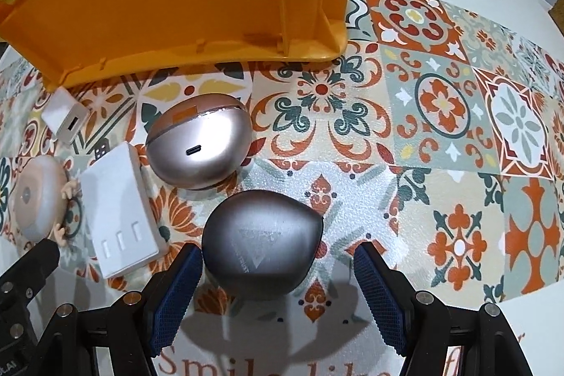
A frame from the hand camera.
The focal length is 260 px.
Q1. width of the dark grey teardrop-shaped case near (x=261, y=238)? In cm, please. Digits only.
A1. 5.3

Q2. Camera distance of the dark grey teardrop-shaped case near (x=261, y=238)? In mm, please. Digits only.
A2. 112

